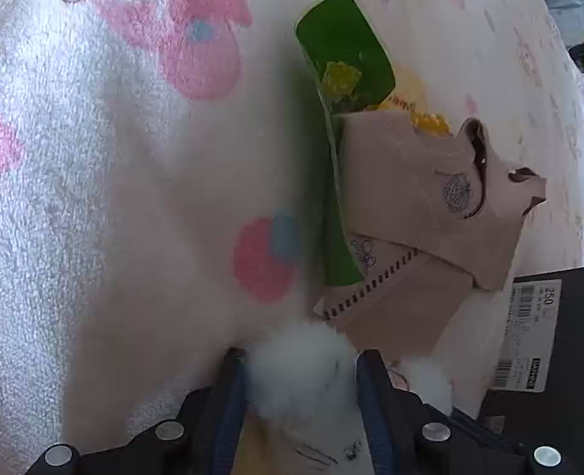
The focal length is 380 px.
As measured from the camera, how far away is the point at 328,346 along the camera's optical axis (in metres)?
0.112

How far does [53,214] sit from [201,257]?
0.042 m

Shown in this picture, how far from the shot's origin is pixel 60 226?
0.255ft

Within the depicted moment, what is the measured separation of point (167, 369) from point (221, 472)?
1.26 inches

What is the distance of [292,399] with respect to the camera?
0.106 metres

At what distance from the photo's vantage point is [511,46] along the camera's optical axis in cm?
35.0

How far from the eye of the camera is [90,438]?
7.5 centimetres

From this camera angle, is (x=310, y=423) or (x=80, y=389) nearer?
(x=80, y=389)

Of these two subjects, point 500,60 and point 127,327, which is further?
point 500,60

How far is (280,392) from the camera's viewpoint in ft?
0.346

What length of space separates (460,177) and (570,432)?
19.3cm

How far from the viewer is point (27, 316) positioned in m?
0.070

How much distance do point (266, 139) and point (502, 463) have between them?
0.374 feet

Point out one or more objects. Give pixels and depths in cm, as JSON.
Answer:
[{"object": "black container", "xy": [580, 331], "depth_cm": 21.3}, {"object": "white fluffy plush toy", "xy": [303, 374], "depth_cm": 10.7}, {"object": "green packet", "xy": [346, 41], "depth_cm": 12.7}, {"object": "beige garment", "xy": [426, 207], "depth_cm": 13.5}, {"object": "blanket", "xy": [57, 170], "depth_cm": 7.8}]

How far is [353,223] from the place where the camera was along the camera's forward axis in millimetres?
126

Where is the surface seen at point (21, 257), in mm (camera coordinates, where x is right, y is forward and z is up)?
(-62, 71, -3)

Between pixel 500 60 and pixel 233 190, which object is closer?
pixel 233 190

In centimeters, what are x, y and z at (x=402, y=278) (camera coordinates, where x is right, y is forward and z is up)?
(4.3, 14.1, -1.5)
